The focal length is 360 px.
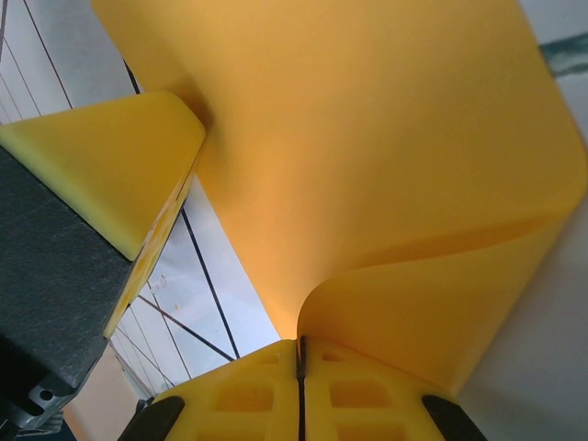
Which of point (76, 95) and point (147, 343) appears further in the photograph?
point (147, 343)

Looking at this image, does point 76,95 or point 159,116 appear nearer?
point 159,116

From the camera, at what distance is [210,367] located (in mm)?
204

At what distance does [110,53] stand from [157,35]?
42mm

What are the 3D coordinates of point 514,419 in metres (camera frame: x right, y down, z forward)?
(0.040, 0.035, 0.065)

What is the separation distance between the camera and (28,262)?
0.072 m

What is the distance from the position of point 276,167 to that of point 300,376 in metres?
0.046

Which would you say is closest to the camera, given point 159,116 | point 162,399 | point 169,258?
point 162,399

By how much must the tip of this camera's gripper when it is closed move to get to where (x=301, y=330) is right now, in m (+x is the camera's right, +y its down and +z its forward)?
(0.000, -0.006, 0.003)

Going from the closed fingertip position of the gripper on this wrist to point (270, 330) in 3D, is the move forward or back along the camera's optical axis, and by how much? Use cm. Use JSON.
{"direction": "forward", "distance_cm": 3.3}

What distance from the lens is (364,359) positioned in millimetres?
77

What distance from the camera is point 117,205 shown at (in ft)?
0.237

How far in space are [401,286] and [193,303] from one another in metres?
0.132

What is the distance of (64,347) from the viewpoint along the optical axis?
78 millimetres

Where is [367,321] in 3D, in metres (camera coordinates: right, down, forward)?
(0.016, 0.021, 0.080)

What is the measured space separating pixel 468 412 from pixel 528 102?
6.0cm

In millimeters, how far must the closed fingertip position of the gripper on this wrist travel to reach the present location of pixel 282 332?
28

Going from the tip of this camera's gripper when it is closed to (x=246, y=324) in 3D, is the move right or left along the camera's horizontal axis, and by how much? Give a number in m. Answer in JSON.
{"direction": "left", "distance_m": 0.020}

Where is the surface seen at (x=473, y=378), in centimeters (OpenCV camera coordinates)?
(3.4, 2.9, 6.8)

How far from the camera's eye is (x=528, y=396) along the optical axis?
0.200ft

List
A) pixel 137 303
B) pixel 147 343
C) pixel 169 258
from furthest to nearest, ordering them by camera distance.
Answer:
pixel 147 343
pixel 137 303
pixel 169 258

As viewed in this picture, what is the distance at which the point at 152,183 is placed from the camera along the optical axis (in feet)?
0.258

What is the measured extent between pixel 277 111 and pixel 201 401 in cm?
5.9

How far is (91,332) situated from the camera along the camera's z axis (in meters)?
0.078

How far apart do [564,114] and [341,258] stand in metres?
0.050

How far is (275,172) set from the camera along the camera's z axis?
0.087 m

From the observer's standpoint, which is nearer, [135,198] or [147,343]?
[135,198]
